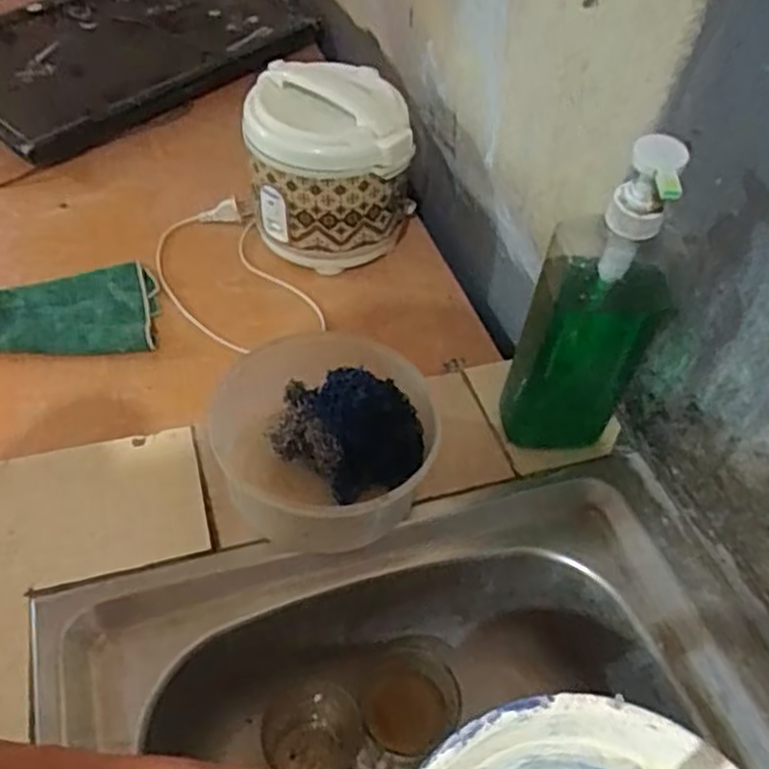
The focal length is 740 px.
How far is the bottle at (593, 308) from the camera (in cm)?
55.5
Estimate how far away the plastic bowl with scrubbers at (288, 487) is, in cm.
57.9
